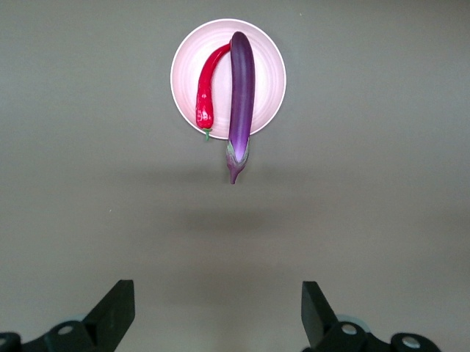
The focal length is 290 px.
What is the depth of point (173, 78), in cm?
48.6
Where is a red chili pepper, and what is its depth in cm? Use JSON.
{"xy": [204, 109], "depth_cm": 48.6}
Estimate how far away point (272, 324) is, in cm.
60.9
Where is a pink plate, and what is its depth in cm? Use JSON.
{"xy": [213, 34], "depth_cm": 48.2}
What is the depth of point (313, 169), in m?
0.54
